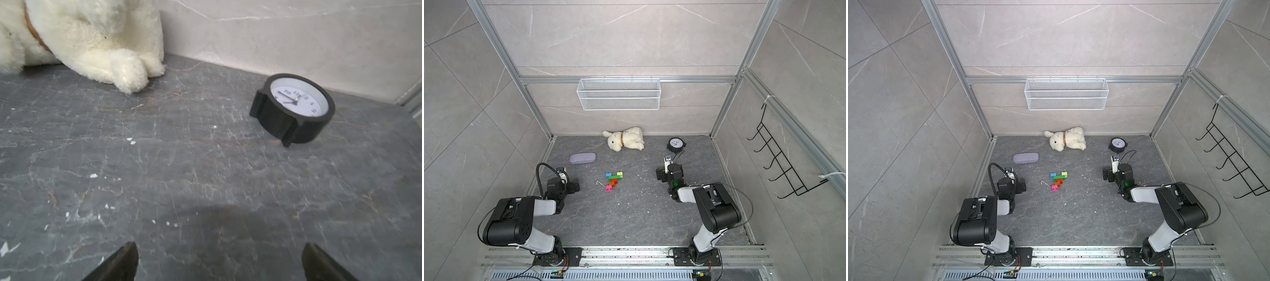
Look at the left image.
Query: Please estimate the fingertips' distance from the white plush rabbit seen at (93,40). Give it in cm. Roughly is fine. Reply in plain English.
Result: Measured from the fingertips, the white plush rabbit seen at (93,40) is 28 cm away.
